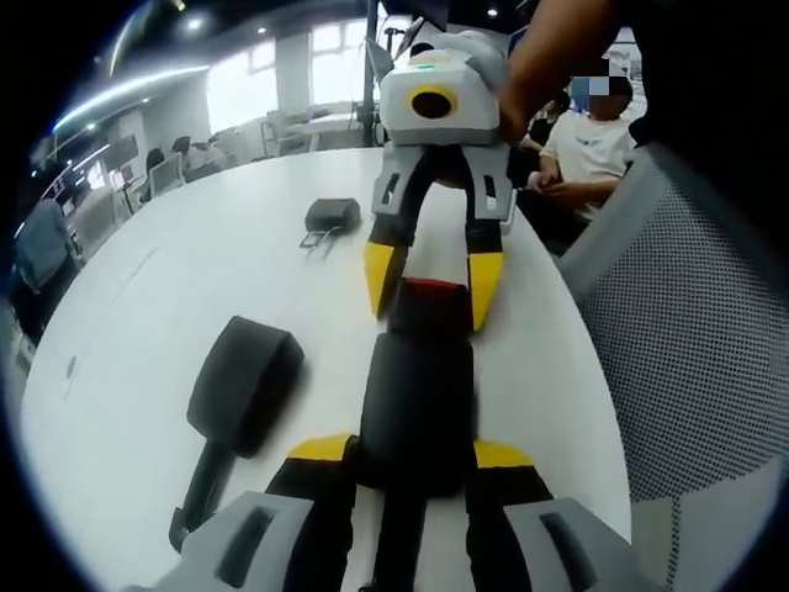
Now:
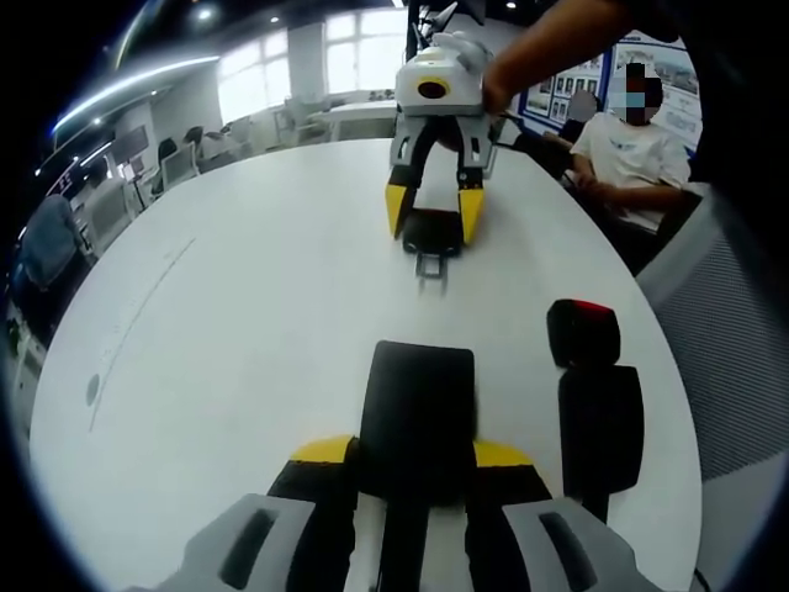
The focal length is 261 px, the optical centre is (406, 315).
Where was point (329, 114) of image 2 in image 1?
[308, 125]
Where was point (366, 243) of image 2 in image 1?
[270, 245]
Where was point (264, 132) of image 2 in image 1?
[250, 143]
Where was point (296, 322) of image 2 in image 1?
[201, 309]
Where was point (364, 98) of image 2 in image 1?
[345, 109]
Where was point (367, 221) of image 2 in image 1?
[280, 226]
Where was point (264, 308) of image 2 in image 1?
[186, 300]
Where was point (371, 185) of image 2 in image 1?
[299, 194]
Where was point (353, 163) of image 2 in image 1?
[295, 175]
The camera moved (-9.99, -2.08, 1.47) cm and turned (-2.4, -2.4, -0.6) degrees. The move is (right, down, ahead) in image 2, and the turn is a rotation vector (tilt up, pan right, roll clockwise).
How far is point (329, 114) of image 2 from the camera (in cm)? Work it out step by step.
Same point in image 1: (308, 125)
Lens distortion: too large to triangulate
Depth ≈ 145.0 cm
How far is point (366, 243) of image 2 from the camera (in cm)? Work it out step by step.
Same point in image 1: (270, 245)
Lens distortion: too large to triangulate
Depth ≈ 23.7 cm
